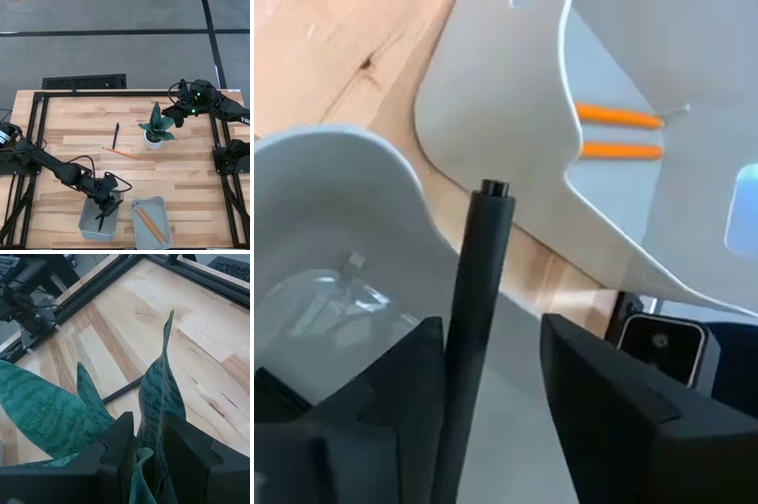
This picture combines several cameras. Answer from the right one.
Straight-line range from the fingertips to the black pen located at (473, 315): 1.2 centimetres.
